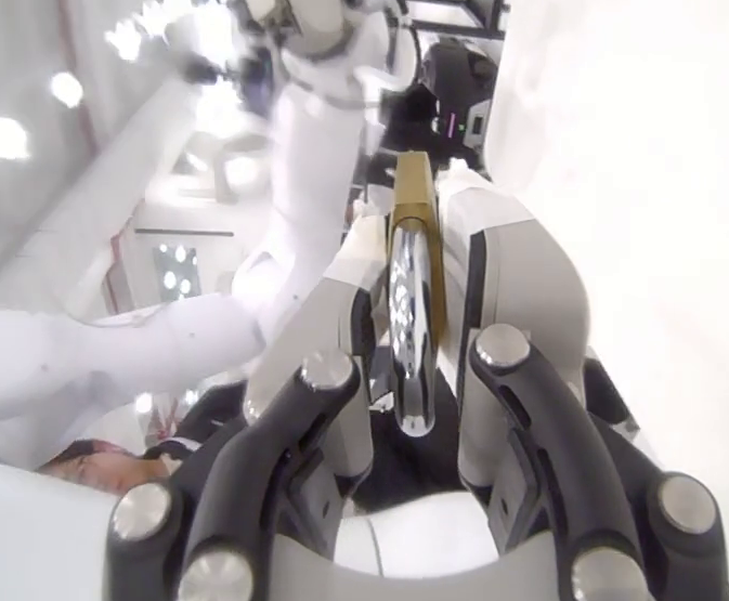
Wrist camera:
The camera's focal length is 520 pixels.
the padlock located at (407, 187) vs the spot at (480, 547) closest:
padlock located at (407, 187)
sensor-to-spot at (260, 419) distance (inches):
3
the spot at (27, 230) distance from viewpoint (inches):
190
